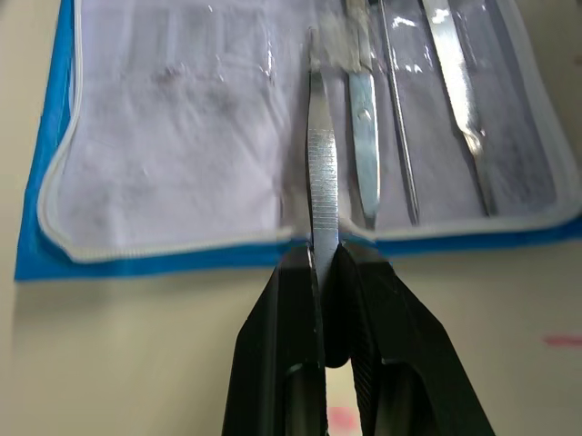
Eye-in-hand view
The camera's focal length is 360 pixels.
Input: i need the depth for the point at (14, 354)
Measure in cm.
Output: 11.6 cm.
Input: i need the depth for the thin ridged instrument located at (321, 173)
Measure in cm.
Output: 11.2 cm.
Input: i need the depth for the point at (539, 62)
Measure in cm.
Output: 14.6 cm.
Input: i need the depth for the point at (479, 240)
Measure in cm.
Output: 12.2 cm.
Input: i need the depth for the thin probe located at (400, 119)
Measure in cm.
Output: 13.3 cm.
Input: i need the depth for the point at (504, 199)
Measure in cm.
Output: 12.7 cm.
